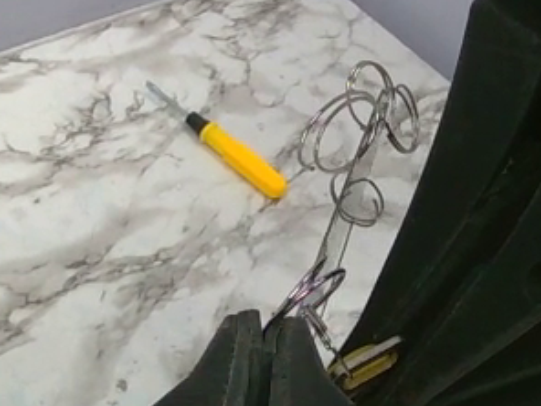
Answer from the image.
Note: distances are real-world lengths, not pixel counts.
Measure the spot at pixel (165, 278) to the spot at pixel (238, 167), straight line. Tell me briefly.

approx 4.6in

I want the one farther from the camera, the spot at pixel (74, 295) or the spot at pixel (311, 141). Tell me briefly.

Looks like the spot at pixel (311, 141).

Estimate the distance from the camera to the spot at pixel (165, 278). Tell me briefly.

19.5in.

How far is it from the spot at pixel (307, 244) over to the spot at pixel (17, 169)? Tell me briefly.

Estimated: 8.6in.

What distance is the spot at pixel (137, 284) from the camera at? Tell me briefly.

About 19.1in from the camera.

